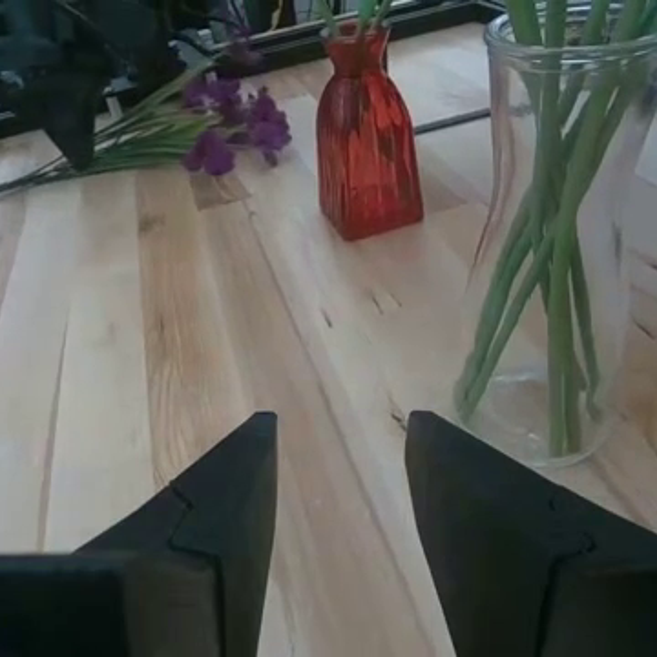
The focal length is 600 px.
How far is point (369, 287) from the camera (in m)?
0.318
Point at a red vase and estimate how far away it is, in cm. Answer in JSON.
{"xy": [367, 166], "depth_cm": 33.7}
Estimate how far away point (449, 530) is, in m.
0.085
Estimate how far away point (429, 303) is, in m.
0.298
